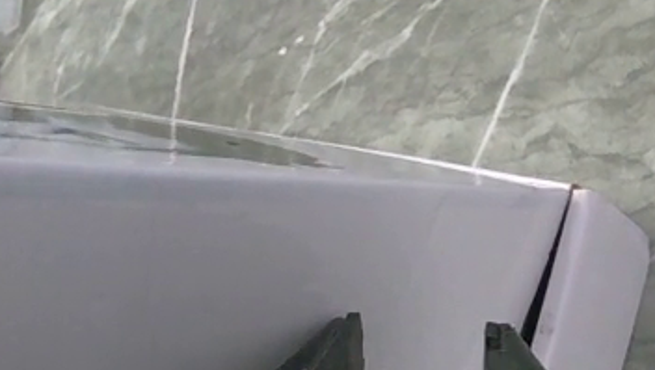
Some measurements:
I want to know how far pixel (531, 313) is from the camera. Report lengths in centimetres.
19.4 cm
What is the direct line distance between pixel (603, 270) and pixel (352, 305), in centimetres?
9.7 cm
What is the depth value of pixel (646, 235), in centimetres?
25.1 cm
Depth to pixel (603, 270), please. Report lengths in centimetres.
21.0 cm
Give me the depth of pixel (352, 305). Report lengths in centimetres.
14.3 cm
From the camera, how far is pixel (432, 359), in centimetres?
16.6 cm
